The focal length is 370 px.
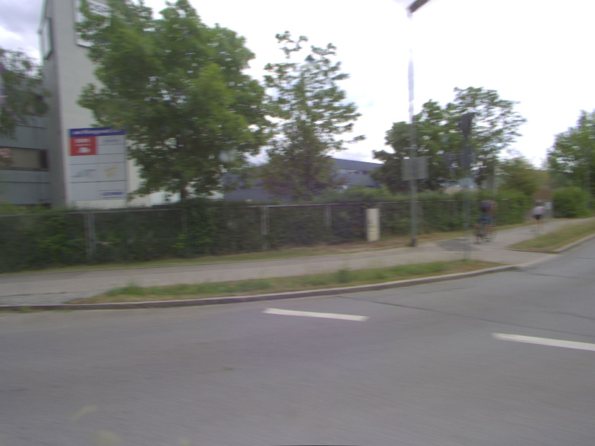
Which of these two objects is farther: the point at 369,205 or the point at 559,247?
the point at 369,205

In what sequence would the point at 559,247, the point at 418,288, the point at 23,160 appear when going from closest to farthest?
1. the point at 418,288
2. the point at 559,247
3. the point at 23,160

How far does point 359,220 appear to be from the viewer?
16.8m

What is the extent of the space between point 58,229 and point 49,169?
24.2m

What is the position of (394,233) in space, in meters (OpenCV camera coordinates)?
(4.81, 0.53, 17.84)

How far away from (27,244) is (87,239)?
1667 millimetres

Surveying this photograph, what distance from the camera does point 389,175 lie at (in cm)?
2174

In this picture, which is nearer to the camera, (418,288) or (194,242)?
(418,288)

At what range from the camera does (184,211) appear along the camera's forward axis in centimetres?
1282

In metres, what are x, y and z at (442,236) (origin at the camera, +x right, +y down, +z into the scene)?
(7.17, 0.67, 17.70)

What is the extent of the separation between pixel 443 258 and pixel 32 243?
41.2 feet

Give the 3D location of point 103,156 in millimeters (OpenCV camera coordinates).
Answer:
(-6659, -2193, 12963)

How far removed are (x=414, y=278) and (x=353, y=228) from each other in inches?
351

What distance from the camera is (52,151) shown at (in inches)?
1169

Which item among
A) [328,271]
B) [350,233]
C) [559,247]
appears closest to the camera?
[328,271]

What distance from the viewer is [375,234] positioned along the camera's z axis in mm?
16832

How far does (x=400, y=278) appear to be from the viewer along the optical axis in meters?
7.84

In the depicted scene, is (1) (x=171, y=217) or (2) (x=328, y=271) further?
(1) (x=171, y=217)

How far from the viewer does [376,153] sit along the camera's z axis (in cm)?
2304

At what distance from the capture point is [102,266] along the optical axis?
11281 millimetres

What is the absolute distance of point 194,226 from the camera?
1295 centimetres

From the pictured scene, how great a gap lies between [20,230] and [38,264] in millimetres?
1169

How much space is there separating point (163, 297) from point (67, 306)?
163cm
